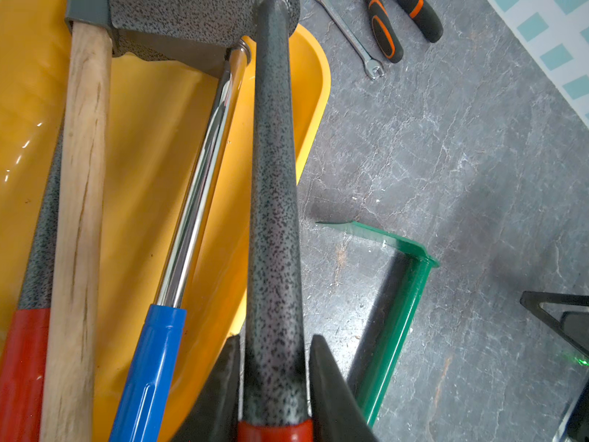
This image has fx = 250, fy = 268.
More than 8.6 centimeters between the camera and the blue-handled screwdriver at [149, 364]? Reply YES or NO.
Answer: YES
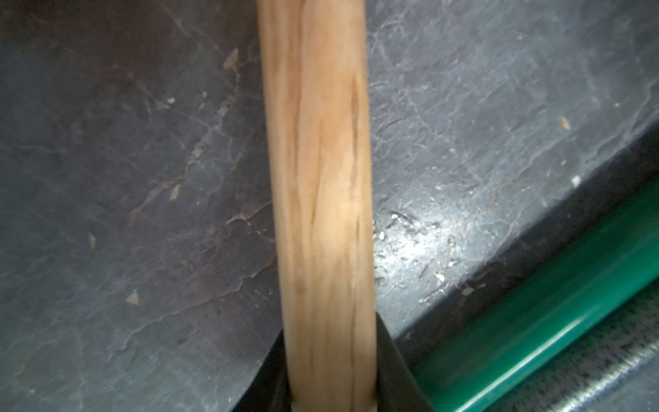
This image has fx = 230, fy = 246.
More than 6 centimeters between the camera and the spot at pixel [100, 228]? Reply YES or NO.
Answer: YES
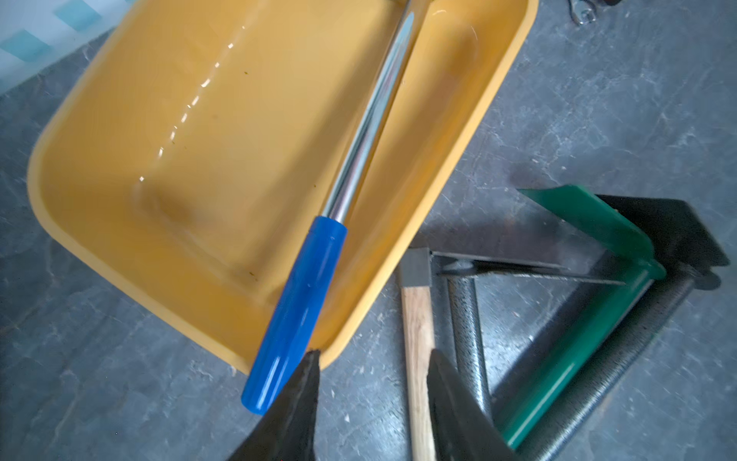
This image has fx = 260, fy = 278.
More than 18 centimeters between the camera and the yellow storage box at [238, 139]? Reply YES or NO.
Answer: YES
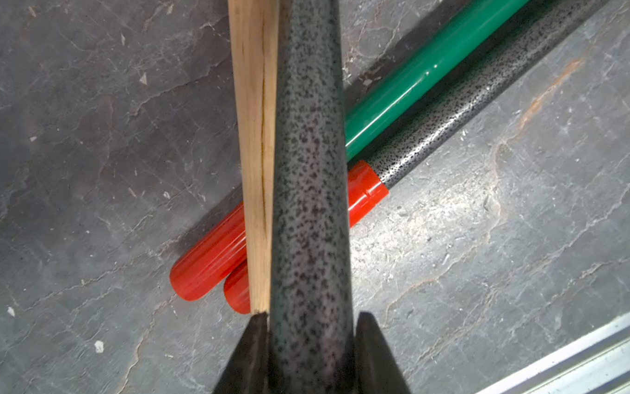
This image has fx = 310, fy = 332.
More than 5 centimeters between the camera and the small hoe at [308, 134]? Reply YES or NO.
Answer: YES
